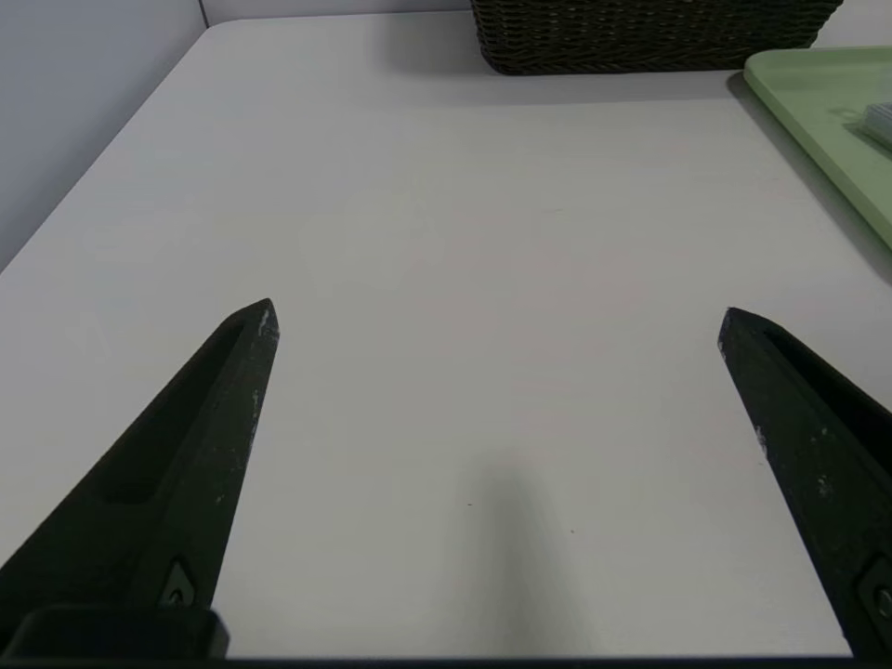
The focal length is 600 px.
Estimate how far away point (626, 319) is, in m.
0.253
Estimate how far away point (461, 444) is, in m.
0.211
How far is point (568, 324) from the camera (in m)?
0.252
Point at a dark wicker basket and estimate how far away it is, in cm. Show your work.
Position in the image: (544, 35)
Edges: (478, 37), (815, 37)
Apparent size = 815 − 478 = 337 px
Physical size ≈ 23.5 cm
Distance = focal length × physical size / apparent size = 600 × 23.5 / 337 = 41.8 cm
